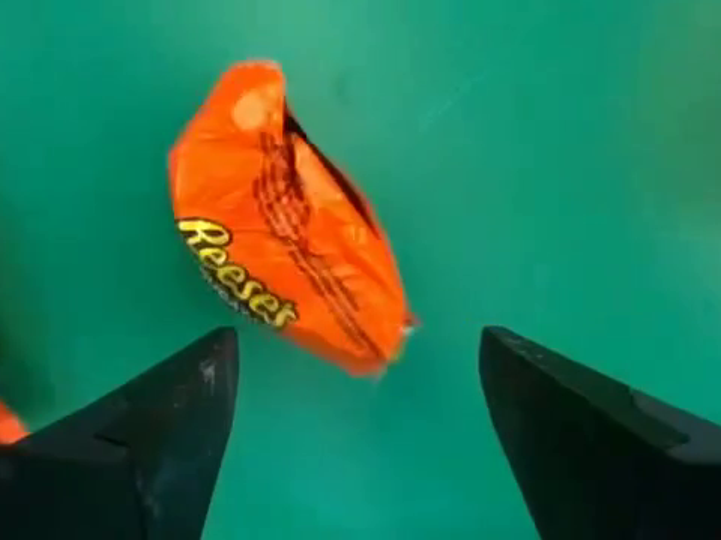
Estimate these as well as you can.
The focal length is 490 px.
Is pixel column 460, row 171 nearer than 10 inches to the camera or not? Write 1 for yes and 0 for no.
1
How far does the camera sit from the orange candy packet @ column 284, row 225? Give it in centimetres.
10.1 centimetres
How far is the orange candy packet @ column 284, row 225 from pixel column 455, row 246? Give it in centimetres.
5.4 centimetres
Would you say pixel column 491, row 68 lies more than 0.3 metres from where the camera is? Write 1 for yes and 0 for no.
0
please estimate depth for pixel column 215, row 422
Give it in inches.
3.3 inches
